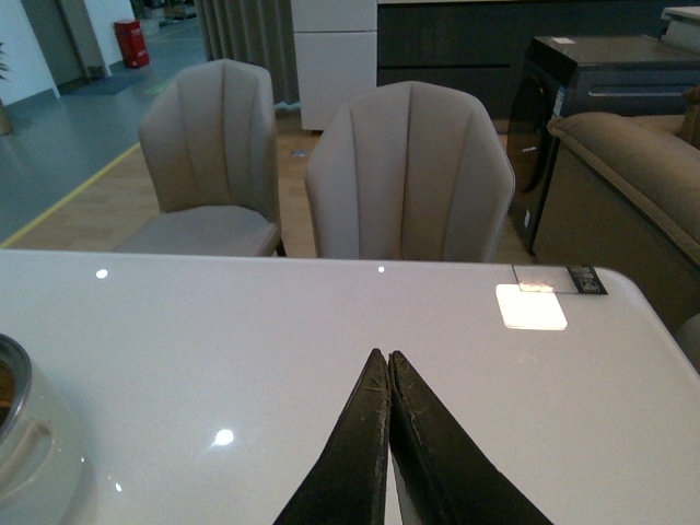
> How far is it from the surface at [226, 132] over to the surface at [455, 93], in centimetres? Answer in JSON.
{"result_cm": 69.3}
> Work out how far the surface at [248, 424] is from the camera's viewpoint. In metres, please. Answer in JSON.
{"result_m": 0.510}
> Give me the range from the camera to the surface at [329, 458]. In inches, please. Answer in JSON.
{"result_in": 2.7}
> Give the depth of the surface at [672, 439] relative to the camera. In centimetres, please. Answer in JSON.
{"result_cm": 49.3}
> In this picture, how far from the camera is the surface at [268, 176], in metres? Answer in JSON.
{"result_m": 1.346}
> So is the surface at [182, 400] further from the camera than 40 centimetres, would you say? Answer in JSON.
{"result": true}
